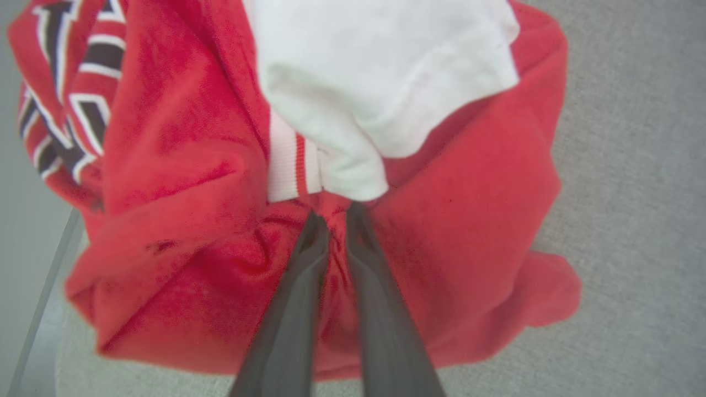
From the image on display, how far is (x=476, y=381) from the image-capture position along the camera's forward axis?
0.400 feet

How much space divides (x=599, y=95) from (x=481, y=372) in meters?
0.137

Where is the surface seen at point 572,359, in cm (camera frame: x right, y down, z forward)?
(10.2, 7.9, 11.8)

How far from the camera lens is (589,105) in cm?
11.6

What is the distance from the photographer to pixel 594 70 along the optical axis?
0.116 meters

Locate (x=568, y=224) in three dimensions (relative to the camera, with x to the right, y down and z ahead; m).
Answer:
(0.097, 0.015, 0.116)

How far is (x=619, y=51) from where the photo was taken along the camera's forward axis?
115 mm

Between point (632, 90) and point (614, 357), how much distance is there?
0.405 ft

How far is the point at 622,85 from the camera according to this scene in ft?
0.377

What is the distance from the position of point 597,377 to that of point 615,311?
3.3 cm

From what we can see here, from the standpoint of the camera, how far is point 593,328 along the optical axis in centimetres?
11.7

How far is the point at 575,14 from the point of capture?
116 millimetres

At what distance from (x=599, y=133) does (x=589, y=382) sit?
0.116 m

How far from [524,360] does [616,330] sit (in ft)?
0.147

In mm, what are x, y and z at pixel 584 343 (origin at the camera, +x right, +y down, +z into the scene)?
(107, 71, 117)

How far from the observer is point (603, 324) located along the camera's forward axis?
117 mm

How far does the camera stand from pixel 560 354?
0.118m

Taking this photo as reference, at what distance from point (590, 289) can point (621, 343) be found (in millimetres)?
32
